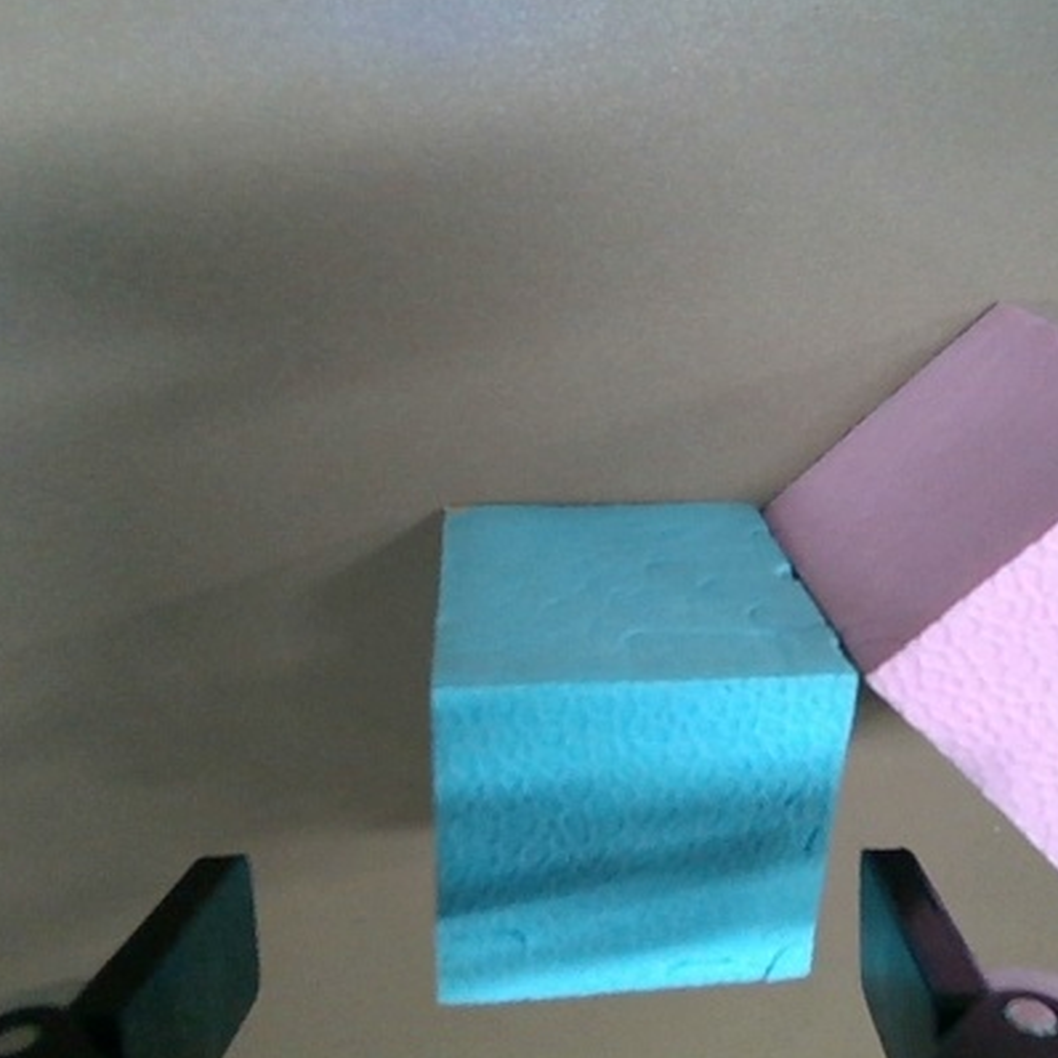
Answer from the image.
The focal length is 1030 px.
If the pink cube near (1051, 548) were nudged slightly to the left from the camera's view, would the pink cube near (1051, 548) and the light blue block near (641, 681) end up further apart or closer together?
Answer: closer together
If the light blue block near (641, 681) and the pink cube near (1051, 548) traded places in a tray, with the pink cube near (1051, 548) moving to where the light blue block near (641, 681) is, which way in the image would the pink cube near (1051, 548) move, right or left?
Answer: left
